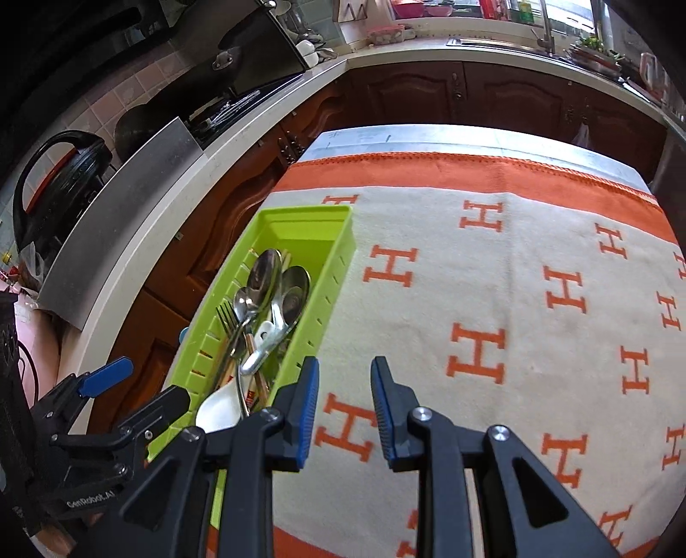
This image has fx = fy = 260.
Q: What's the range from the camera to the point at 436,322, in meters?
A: 0.204 m
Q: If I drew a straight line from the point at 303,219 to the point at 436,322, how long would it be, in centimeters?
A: 17.1 cm
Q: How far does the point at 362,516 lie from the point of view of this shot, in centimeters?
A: 14.0 cm
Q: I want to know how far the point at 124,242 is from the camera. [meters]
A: 0.275 m
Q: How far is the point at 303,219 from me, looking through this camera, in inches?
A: 10.6 in
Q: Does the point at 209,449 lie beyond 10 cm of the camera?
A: no
